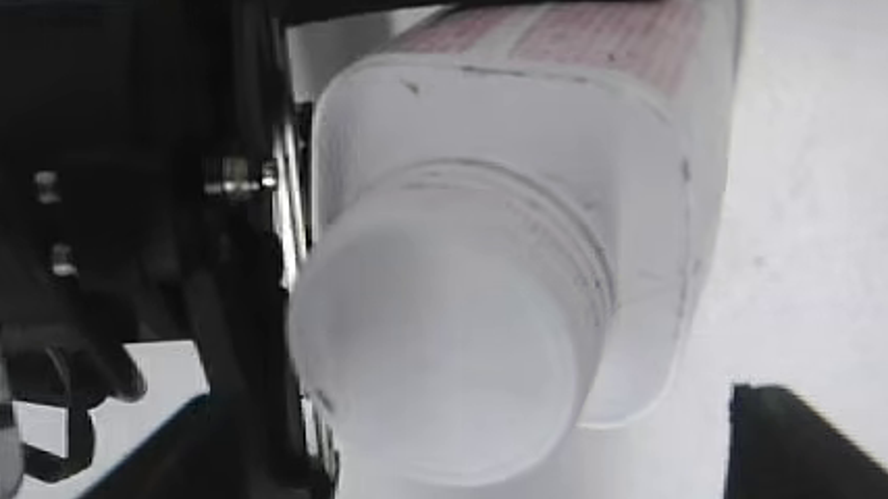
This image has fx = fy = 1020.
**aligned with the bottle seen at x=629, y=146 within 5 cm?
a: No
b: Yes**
b

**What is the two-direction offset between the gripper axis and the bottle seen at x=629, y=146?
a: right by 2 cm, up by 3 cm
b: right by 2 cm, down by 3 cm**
a

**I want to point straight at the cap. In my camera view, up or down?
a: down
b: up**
b

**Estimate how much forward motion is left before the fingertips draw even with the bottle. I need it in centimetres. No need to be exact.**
3 cm

